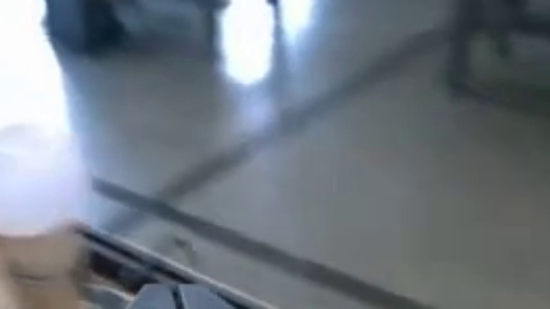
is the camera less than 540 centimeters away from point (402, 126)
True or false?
True
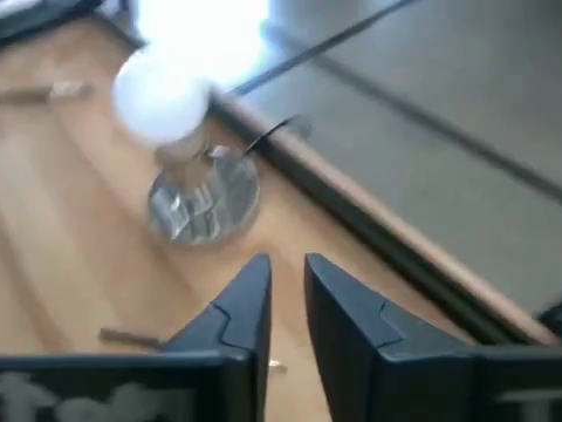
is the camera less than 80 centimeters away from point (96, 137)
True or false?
True
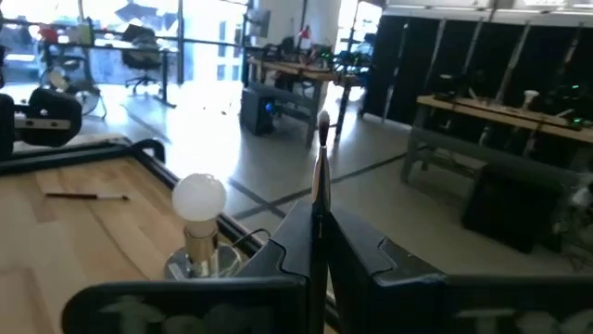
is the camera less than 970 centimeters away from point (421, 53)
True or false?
True
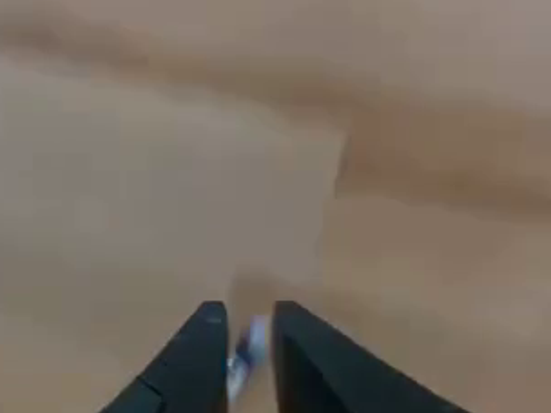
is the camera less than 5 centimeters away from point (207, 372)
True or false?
False
